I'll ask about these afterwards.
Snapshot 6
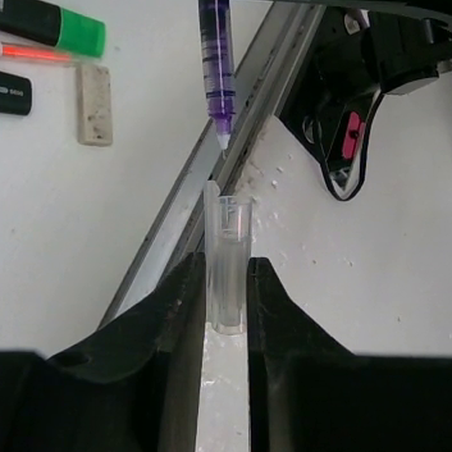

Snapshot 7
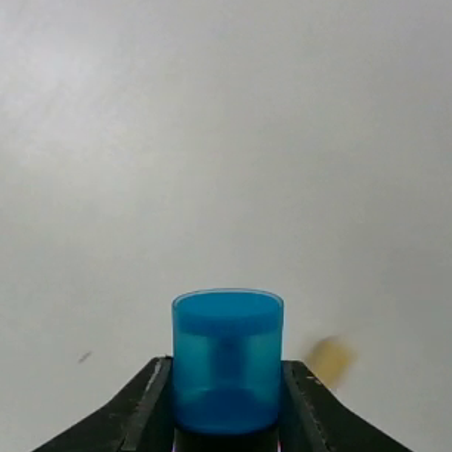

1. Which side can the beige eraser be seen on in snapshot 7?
right
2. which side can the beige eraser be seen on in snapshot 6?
left
